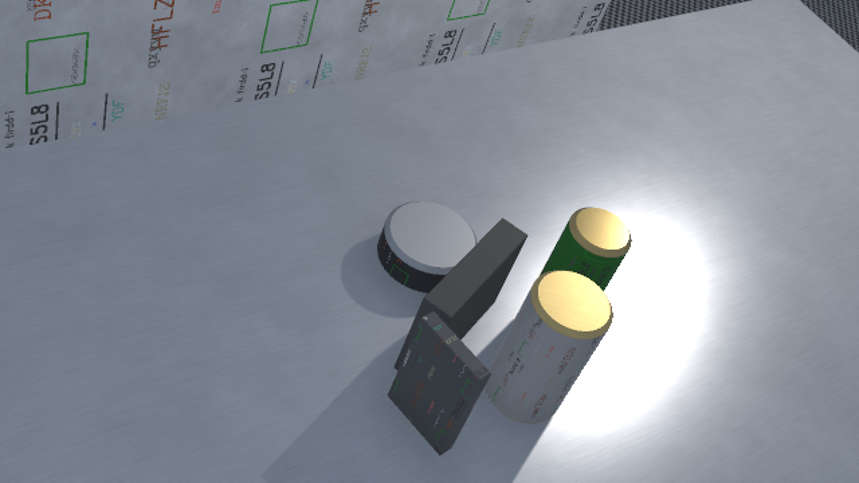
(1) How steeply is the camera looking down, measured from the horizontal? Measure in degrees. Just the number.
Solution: 45
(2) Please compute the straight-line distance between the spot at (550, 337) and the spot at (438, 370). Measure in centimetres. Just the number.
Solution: 9
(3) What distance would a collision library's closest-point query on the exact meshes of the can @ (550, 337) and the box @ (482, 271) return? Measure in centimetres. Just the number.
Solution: 3
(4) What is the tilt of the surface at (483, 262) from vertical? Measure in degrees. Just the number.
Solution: 90
